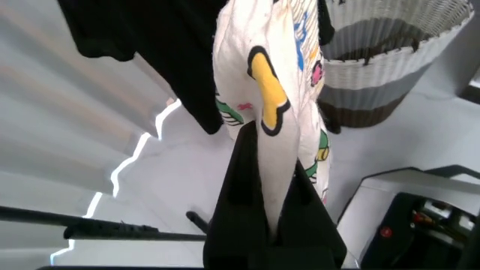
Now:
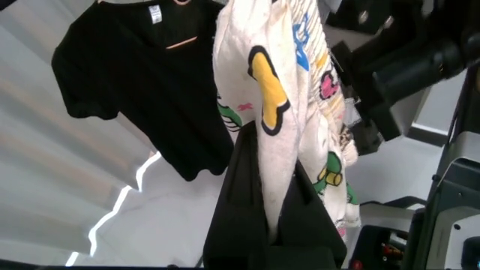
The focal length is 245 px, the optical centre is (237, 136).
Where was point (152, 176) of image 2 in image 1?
[172, 124]
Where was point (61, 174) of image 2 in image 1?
[80, 118]
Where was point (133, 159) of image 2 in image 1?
[151, 105]
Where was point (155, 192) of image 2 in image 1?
[174, 140]
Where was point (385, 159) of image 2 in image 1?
[425, 121]
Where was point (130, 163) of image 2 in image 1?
[148, 110]
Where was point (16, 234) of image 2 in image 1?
[43, 173]
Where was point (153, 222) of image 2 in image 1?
[172, 169]
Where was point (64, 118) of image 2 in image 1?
[78, 58]
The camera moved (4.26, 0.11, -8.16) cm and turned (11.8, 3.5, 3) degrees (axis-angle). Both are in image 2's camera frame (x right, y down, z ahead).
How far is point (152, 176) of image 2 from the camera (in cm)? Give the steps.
Match in image 1: (172, 124)
Lens distortion: small
Corrected for the turn = (172, 124) rotated by (-11.8, -3.5, -3) degrees = (155, 179)
Disparity in x = 155 − 152 = 3 px, too small to triangulate
Depth by eye ≈ 146.7 cm
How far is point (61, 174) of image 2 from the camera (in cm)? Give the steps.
Match in image 1: (80, 118)
Lens distortion: small
Corrected for the turn = (80, 118) rotated by (-11.8, -3.5, -3) degrees = (57, 178)
Disparity in x = 57 − 61 = -4 px, too small to triangulate
Depth by eye ≈ 110.8 cm
